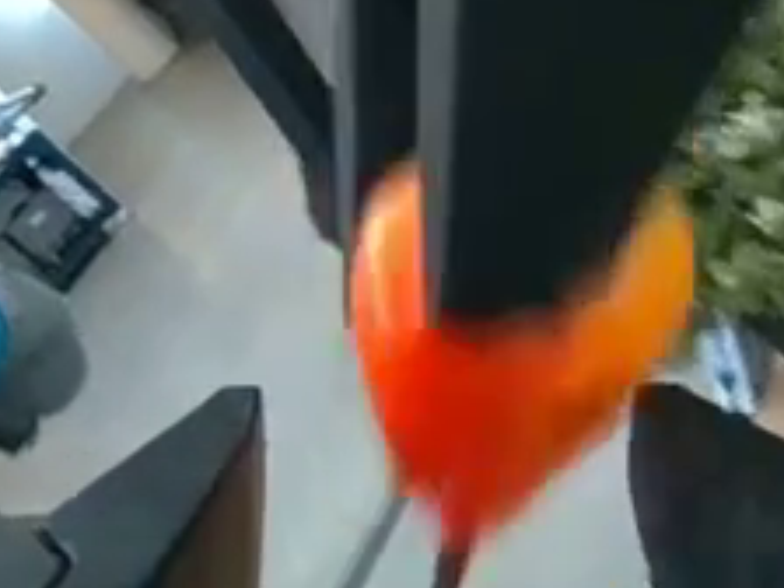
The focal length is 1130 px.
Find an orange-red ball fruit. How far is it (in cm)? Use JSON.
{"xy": [526, 372], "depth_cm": 10.8}
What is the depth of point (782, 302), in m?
0.412
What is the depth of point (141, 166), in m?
6.585
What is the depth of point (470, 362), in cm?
10.7
